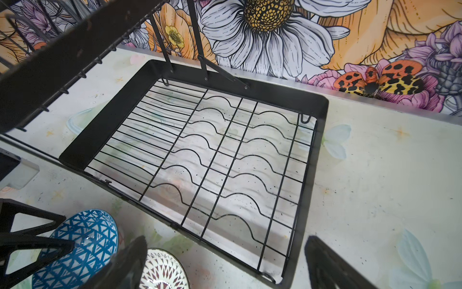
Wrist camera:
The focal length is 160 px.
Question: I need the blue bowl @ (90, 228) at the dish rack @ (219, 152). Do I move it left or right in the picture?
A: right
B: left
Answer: A

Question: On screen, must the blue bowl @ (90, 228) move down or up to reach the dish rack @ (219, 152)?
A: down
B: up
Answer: B

